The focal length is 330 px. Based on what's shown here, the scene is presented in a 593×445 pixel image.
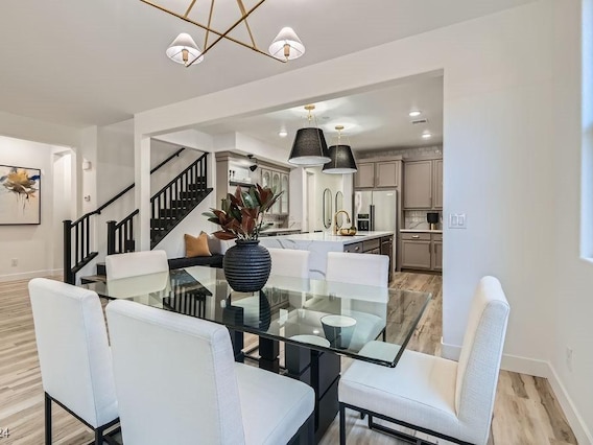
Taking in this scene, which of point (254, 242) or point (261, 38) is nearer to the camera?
point (254, 242)

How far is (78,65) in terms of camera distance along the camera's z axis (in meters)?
3.13

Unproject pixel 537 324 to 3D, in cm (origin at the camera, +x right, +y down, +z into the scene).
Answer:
(169, 72, 238)

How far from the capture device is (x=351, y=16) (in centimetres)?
244

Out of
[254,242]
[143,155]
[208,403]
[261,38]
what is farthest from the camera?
[143,155]

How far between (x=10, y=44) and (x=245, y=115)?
2150 mm

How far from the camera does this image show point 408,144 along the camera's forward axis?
7080 millimetres

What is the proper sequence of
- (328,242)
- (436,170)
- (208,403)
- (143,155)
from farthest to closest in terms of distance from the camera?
(436,170)
(143,155)
(328,242)
(208,403)

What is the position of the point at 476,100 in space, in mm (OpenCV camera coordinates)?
(1353, -917, 2530)

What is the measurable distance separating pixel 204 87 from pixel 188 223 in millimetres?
2724

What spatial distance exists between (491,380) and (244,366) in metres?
0.97

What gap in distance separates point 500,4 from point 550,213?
1.49 m

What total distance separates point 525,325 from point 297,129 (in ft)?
14.2

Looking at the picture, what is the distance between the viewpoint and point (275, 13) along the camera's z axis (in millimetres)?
2378

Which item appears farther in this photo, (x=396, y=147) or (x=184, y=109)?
(x=396, y=147)

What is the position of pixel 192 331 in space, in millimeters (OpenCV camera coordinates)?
(-269, 281, 836)

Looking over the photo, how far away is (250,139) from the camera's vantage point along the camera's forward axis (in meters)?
6.19

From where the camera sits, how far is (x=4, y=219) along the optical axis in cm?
572

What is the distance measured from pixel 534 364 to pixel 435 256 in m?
4.52

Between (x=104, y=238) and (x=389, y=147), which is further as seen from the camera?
(x=389, y=147)

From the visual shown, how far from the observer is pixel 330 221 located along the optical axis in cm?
876

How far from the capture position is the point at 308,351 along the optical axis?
1.74 meters

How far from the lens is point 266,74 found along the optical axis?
3.37 meters
